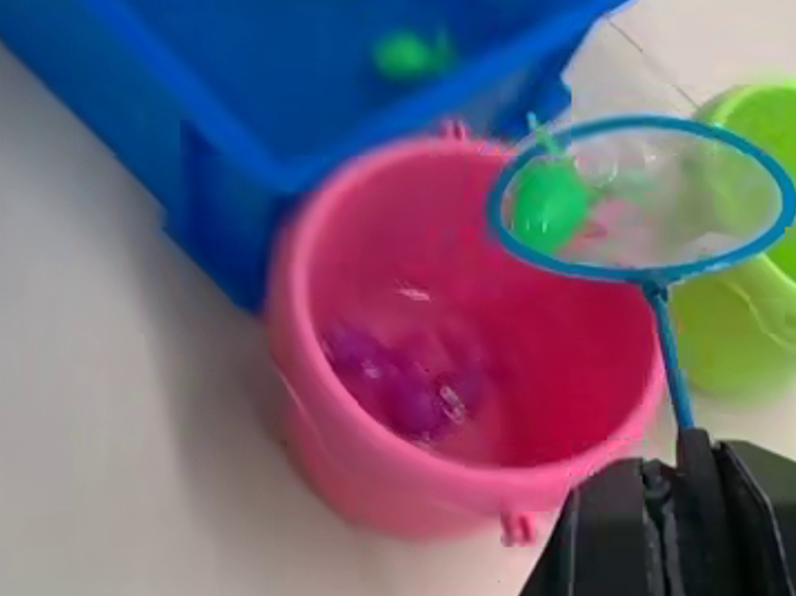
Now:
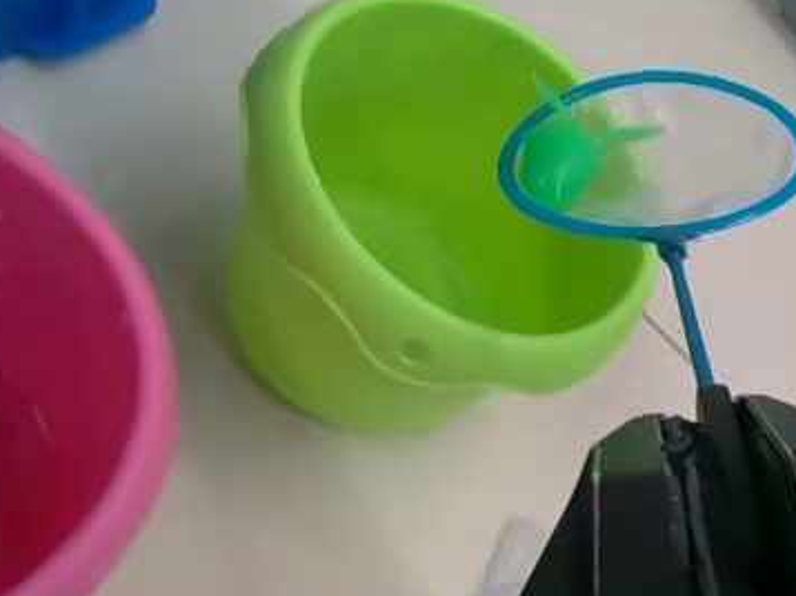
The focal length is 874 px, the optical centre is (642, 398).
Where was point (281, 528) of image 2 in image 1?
hidden
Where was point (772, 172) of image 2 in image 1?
moved
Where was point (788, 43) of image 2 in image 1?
out of view
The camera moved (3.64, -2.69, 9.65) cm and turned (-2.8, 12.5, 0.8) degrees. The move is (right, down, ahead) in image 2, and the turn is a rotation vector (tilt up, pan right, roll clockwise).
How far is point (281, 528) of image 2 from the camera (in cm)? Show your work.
In image 1: hidden, so can't triangulate
Depth ≈ 24.8 cm
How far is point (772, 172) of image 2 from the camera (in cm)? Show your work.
In image 1: it moved, so can't triangulate
Depth ≈ 19.3 cm
